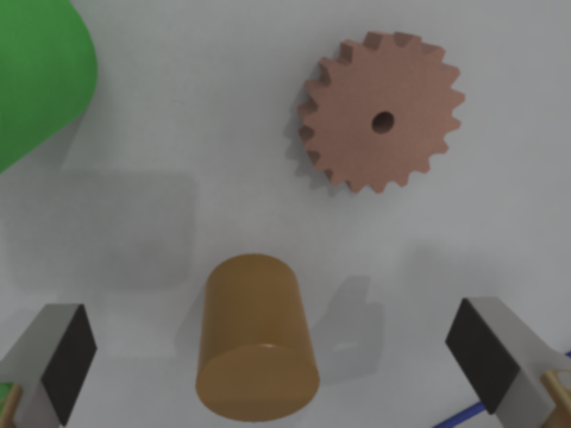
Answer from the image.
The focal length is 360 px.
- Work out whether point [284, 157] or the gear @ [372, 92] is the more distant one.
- Point [284, 157]
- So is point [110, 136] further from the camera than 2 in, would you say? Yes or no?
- Yes
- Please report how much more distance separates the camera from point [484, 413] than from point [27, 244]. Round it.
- 4 in
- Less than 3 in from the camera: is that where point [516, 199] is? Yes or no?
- No
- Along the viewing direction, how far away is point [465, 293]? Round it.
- 7 in
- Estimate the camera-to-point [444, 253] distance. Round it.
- 7 in
